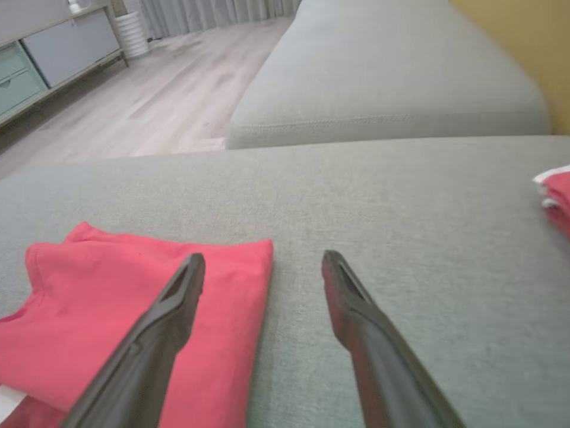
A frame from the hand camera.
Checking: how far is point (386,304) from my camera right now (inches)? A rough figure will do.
8 inches
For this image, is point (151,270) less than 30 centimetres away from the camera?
Yes
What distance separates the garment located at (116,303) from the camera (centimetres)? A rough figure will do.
19 centimetres
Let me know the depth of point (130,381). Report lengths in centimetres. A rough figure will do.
6 centimetres
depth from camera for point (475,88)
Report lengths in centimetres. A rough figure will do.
49 centimetres
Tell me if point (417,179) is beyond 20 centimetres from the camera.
Yes
